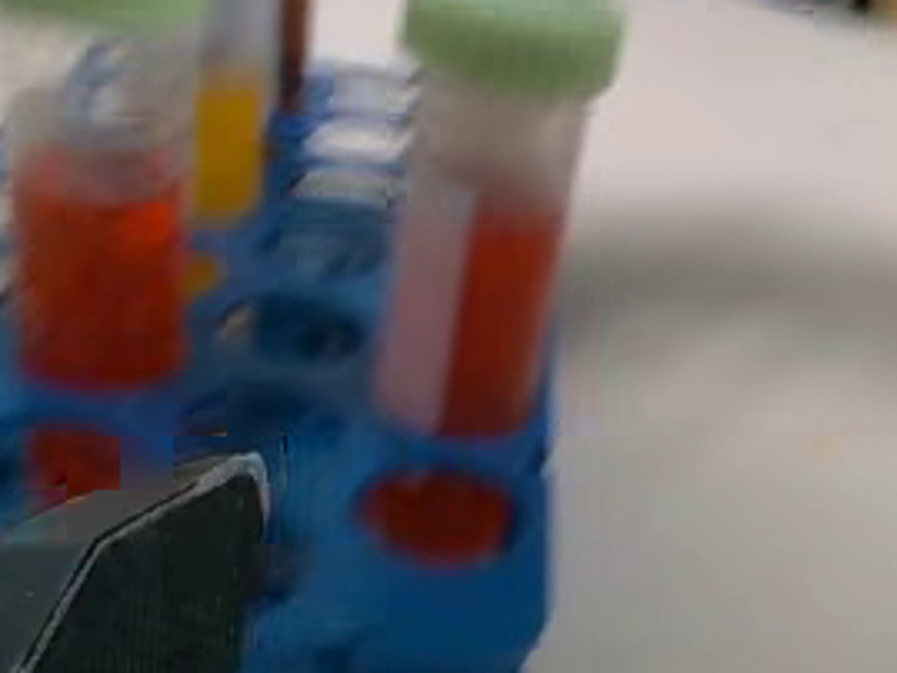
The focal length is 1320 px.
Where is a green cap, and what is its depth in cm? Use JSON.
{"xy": [501, 24], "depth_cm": 19.5}
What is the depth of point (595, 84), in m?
0.205
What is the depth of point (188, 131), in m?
0.215
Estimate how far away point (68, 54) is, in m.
0.189
